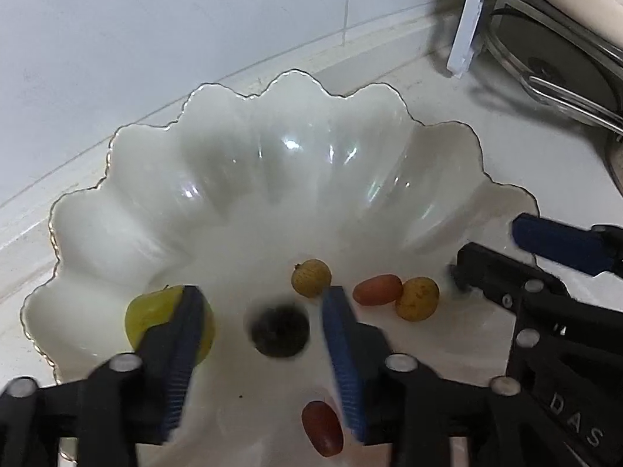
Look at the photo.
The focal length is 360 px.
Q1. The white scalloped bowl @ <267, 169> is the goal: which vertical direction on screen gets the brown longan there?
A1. up

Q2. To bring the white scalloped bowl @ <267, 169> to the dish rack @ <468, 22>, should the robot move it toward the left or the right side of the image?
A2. right

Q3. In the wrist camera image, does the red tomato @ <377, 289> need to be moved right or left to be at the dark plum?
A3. left

